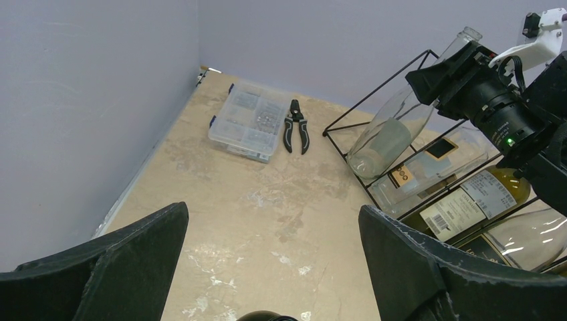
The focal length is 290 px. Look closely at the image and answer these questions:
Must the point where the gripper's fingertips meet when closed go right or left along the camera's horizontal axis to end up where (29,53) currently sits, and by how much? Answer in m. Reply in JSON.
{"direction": "left", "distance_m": 0.263}

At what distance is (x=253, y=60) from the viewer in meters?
0.736

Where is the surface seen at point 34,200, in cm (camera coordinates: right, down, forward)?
(-30.9, 4.7, 34.9)

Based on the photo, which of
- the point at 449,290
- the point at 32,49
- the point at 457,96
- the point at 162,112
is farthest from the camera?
the point at 162,112

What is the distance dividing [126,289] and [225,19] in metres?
0.698

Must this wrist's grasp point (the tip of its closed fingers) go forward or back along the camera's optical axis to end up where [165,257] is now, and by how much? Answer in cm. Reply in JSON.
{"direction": "back", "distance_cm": 2.8}

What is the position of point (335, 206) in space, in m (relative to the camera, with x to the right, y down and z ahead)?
(0.094, 0.087, 0.564)

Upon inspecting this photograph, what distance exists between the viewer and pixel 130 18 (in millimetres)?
442

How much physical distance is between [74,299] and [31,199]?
1.238 ft

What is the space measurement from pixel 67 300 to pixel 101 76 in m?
0.434

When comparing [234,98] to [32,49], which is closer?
[32,49]

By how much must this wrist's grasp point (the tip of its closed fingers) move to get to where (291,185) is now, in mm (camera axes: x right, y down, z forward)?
(16, 23, 429)

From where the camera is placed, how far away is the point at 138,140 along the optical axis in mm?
548

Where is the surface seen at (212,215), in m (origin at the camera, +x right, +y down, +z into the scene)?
(-0.130, 0.094, 0.504)

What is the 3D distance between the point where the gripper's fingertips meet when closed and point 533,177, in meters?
0.330

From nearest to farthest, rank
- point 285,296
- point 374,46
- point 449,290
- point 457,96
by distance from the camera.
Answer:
point 449,290 → point 457,96 → point 285,296 → point 374,46

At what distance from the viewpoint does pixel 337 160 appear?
2.108 ft

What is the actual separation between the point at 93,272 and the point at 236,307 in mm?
393

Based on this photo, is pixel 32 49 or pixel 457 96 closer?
pixel 32 49

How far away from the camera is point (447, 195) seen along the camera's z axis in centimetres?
47.9

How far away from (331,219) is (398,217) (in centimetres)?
12.4

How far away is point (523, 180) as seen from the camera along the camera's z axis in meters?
0.443

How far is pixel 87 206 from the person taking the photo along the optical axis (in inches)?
17.63

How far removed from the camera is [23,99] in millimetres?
305

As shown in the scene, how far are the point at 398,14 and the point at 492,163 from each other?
0.353 metres

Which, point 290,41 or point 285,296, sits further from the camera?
point 290,41

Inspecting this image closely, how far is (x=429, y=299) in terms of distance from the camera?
0.076 metres
